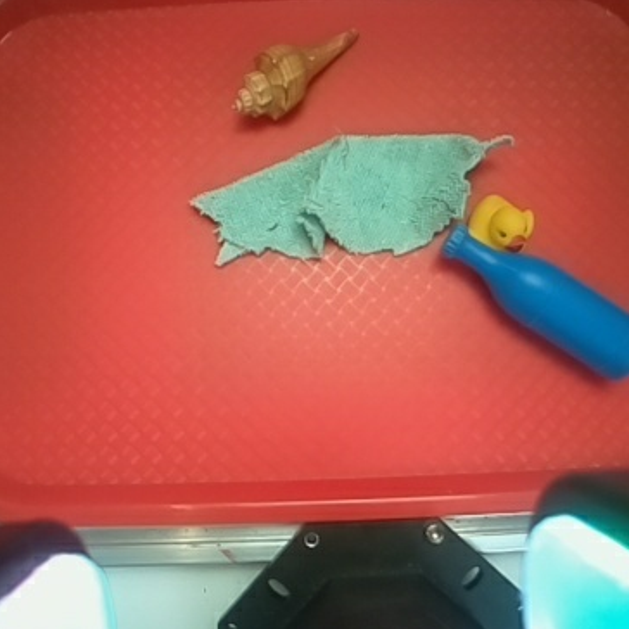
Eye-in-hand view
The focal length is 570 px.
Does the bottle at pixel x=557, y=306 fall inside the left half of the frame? No.
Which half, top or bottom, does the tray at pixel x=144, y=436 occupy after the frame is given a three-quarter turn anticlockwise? Top.
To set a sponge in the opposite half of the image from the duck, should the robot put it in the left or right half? Left.
